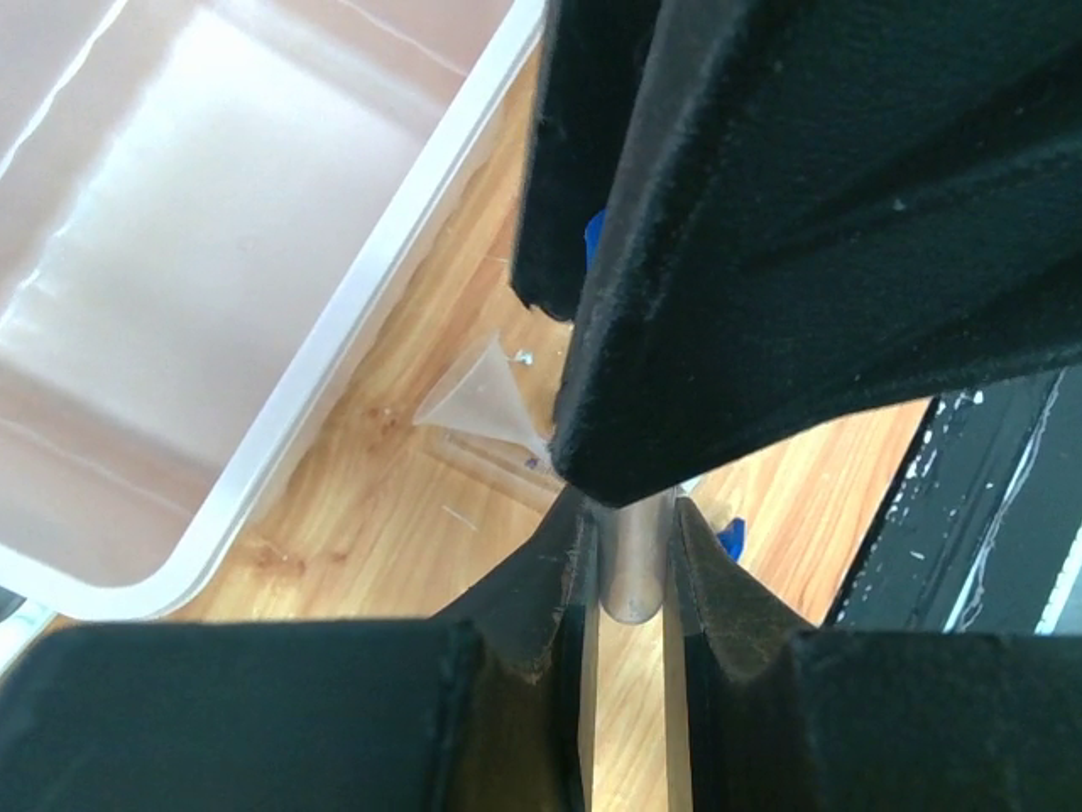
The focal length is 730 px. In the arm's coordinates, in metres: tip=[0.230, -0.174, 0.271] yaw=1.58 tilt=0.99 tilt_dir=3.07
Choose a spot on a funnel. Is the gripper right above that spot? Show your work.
Funnel: pixel (474, 405)
Spot straight below the gripper: (577, 495)
Offset right in the picture ≈ -0.055 m
Offset up in the picture ≈ 0.043 m
Picture right, in the arm's axes = (cos(yaw), sin(yaw)) = (cos(1.58), sin(1.58)) = (-0.009, 1.000)
Picture up, in the arm's axes = (-sin(yaw), cos(yaw)) = (-1.000, -0.009)
Move = offset right * picture right + offset up * picture up = -0.055 * (-0.009, 1.000) + 0.043 * (-1.000, -0.009) = (-0.043, -0.055) m
New position = tip + move = (0.230, -0.174) + (-0.043, -0.055) = (0.187, -0.229) m
Length of the move = sqrt((-0.043)^2 + (-0.055)^2) = 0.070 m
Lined up (within 0.02 m)? 0.070 >= 0.02, so no
